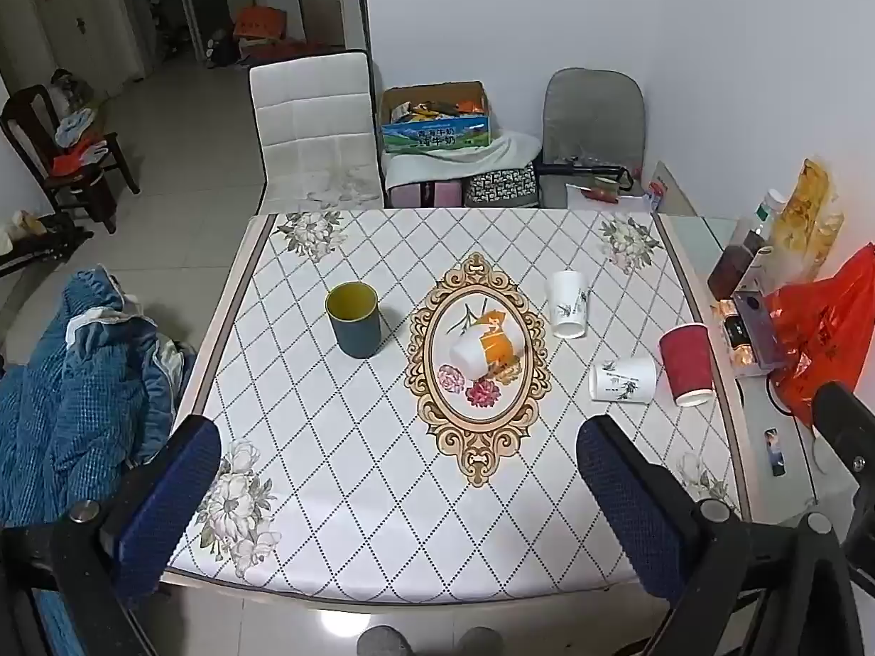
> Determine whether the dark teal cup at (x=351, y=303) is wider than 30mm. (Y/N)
Y
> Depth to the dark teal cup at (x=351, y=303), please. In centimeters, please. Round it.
Roughly 61cm from the viewpoint.
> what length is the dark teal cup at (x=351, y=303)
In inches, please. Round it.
Probably 4in.
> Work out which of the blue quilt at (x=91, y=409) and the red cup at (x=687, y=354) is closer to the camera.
The red cup, by the look of it.
